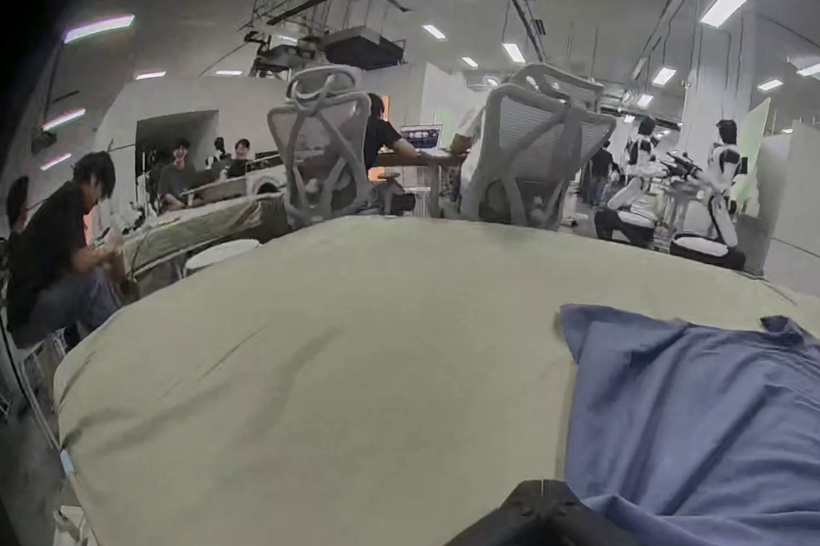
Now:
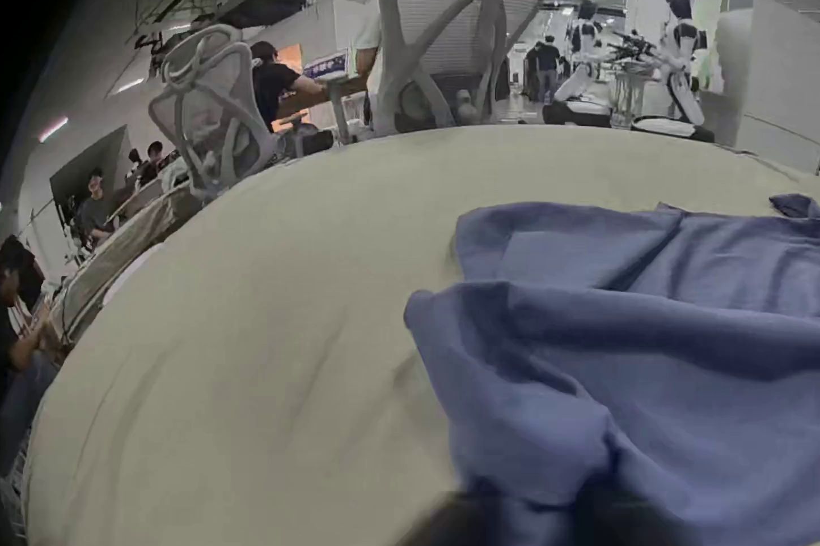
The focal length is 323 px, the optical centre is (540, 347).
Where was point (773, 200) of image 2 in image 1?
[762, 319]
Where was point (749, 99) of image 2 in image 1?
[779, 223]
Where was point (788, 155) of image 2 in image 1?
[810, 276]
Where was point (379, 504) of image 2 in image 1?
[530, 419]
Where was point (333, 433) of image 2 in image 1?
[501, 390]
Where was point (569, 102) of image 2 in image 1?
[619, 211]
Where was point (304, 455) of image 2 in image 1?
[483, 397]
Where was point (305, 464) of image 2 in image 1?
[485, 400]
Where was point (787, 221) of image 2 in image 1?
[765, 334]
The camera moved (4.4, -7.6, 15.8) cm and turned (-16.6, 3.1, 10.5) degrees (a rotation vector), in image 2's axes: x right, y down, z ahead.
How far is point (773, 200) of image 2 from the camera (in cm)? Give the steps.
In image 1: (762, 319)
Lens distortion: too large to triangulate
Estimated depth ≈ 35.3 cm
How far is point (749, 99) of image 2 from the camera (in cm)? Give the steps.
In image 1: (779, 223)
Lens distortion: too large to triangulate
Estimated depth ≈ 178.5 cm
